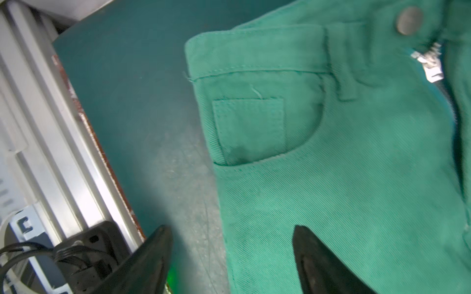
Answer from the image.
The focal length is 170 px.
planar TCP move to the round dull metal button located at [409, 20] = Right by 12.4 cm, then up by 10.9 cm
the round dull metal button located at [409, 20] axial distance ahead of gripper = 7.8 cm
